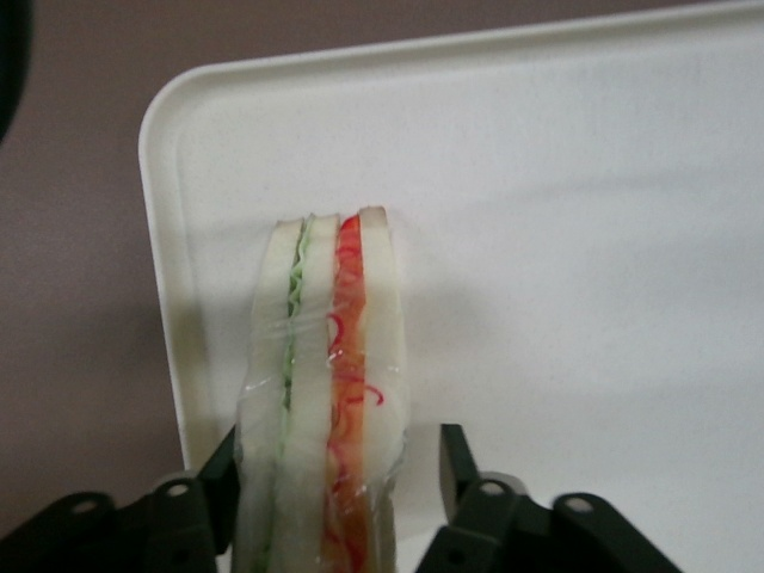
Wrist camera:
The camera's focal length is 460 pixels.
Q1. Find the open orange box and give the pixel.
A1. Not found.

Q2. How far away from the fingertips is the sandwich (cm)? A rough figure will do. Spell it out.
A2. Three centimetres.

